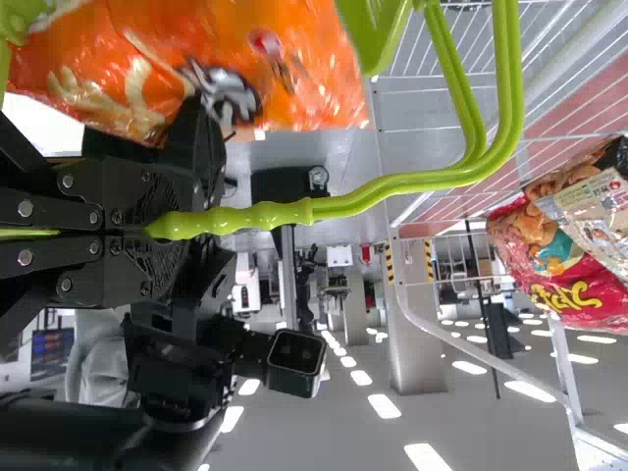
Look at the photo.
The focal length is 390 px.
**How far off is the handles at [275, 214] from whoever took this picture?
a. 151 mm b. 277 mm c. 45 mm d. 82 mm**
a.

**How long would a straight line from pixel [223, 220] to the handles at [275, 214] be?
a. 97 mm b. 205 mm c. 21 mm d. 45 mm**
c.

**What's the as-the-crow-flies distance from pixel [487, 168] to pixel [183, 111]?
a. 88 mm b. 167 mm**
b.

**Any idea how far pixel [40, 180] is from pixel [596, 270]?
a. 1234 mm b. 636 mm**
b.

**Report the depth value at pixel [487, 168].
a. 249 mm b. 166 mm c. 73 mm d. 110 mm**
b.

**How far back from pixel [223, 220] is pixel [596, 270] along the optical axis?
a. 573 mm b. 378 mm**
b.

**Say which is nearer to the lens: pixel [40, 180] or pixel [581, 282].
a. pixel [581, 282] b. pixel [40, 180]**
b.

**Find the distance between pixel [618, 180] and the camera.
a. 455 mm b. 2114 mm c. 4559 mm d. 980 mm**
a.

